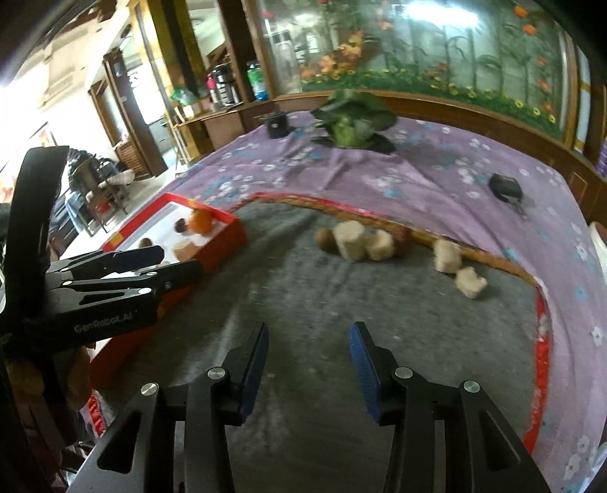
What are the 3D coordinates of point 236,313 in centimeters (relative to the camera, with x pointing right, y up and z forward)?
(-6.1, -3.8, 19.7)

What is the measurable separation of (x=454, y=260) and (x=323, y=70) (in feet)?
4.543

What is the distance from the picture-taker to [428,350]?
0.148m

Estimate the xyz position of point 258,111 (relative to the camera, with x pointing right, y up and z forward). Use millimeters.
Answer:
(-314, 1041, 1262)

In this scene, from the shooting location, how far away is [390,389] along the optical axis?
6.9cm

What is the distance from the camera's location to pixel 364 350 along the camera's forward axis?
3.58 inches

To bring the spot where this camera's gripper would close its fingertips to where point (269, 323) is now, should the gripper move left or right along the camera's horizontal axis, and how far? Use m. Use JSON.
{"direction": "left", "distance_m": 0.031}

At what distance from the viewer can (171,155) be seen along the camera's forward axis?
3.216m

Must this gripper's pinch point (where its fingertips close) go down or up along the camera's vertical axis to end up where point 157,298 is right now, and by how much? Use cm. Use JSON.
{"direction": "up", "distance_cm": 2.1}

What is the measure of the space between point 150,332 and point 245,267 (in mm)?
122

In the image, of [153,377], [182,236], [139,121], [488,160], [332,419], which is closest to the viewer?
[332,419]

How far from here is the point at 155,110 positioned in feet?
9.145

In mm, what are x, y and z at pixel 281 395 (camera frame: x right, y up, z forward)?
(-17, -89, 148)

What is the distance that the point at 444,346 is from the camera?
146 mm

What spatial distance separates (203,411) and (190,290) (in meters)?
0.190

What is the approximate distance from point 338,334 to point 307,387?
0.151ft

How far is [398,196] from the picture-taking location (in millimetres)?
265

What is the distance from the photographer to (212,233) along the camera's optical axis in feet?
0.906

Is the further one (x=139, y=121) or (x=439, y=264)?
(x=139, y=121)

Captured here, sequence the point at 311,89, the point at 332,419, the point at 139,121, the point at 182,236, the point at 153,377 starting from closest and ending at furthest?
the point at 332,419, the point at 153,377, the point at 182,236, the point at 311,89, the point at 139,121

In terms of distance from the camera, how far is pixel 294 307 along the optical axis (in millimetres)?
194

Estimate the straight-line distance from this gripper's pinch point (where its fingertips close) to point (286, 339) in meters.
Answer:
0.052

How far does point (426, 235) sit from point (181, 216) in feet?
1.139

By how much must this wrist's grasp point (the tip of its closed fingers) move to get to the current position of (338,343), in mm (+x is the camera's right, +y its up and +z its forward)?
(23, -18, 38)

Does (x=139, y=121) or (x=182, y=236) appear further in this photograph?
(x=139, y=121)

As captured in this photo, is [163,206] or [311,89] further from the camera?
[311,89]

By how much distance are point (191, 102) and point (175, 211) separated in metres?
1.831
